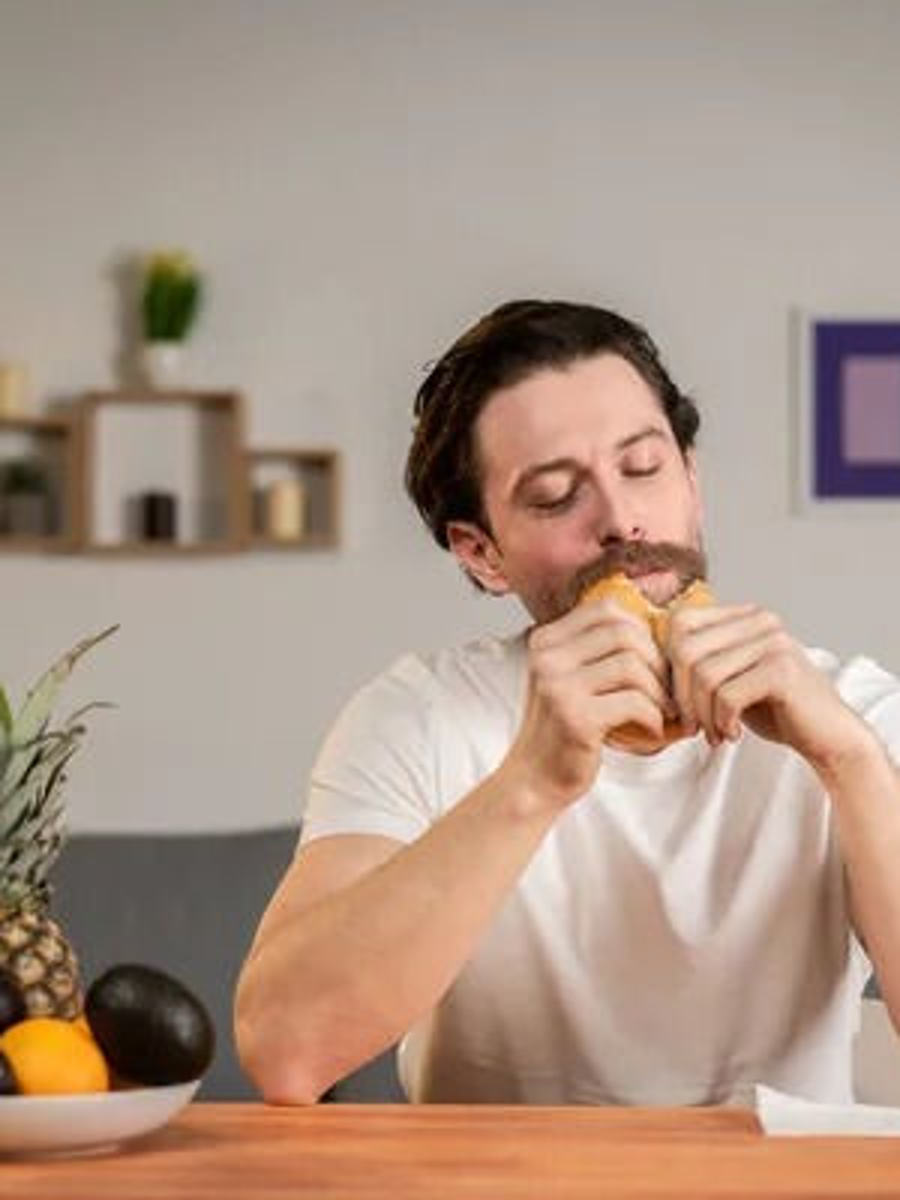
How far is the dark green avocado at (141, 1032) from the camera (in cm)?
132.1
